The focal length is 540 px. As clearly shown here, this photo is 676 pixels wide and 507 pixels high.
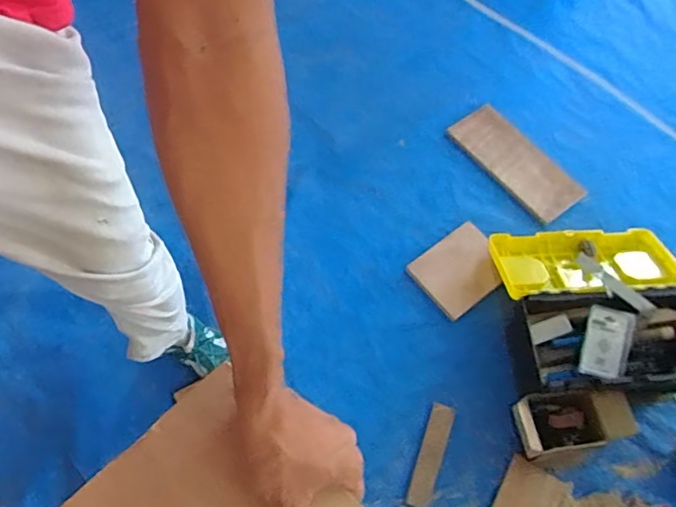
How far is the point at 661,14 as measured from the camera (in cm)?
200.0

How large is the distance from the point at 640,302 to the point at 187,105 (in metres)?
1.211

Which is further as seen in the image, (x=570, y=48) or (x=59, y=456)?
(x=570, y=48)

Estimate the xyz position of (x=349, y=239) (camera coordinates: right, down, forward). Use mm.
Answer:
(30, -35, 1396)

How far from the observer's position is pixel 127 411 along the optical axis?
1141 mm

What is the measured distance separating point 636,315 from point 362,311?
2.008 ft

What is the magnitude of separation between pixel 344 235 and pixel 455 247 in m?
0.284

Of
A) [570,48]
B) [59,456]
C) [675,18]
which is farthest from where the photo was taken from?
[675,18]

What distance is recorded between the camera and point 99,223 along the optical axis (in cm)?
54.0

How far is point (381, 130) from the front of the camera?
1.608 m

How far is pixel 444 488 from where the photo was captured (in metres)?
1.134

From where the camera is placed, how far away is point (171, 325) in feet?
3.121

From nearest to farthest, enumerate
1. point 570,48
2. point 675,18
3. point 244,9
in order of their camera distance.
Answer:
point 244,9 → point 570,48 → point 675,18

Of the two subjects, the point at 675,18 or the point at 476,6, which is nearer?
the point at 476,6

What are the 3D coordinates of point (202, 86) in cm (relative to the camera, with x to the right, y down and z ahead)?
(-7.4, -9.1, 29.2)

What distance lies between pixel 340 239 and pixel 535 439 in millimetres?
642

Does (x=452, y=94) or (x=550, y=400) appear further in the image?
(x=452, y=94)

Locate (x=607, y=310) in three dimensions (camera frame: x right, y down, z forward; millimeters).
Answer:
(579, 122, 1160)

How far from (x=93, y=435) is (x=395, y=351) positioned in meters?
0.677

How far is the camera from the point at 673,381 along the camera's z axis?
3.846ft

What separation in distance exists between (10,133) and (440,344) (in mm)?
1013

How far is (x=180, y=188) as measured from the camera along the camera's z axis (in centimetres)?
32.8

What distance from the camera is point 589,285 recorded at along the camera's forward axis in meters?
1.271
